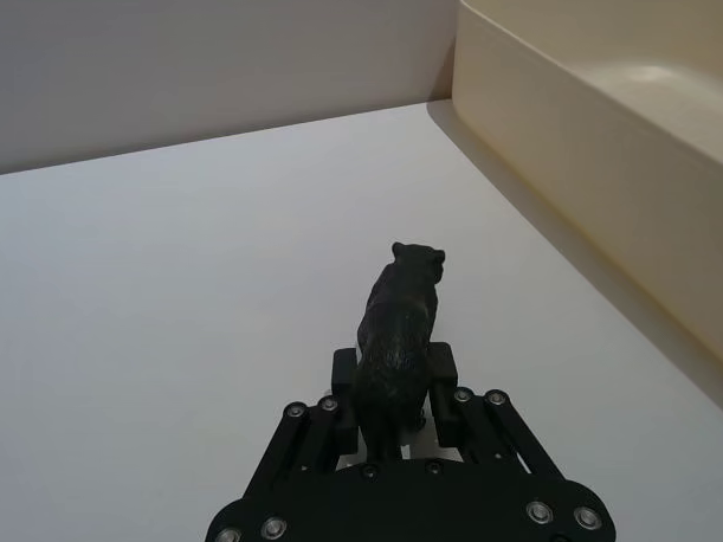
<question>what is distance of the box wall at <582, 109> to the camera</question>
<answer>approx. 0.206 meters</answer>
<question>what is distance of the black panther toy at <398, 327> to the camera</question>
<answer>approx. 0.153 meters</answer>
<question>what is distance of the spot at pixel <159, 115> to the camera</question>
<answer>approx. 0.289 meters</answer>
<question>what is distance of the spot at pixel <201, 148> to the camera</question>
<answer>approx. 0.297 meters</answer>
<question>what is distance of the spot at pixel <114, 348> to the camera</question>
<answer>approx. 0.185 meters</answer>
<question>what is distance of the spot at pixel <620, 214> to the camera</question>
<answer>approx. 0.210 meters</answer>
